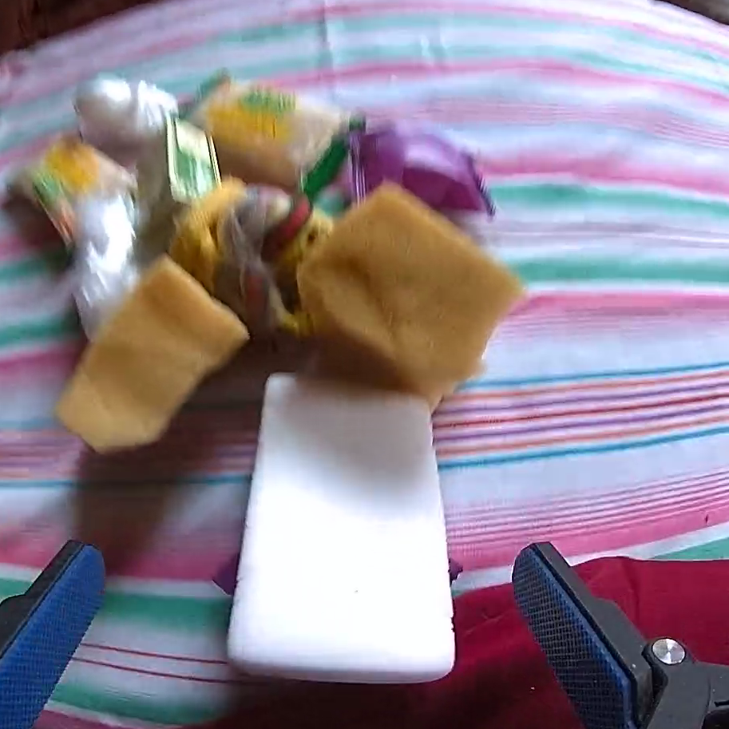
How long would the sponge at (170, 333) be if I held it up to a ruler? The length of the sponge at (170, 333) is about 6.2 centimetres.
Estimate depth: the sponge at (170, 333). By my estimate, the sponge at (170, 333) is 15.3 centimetres from the camera.
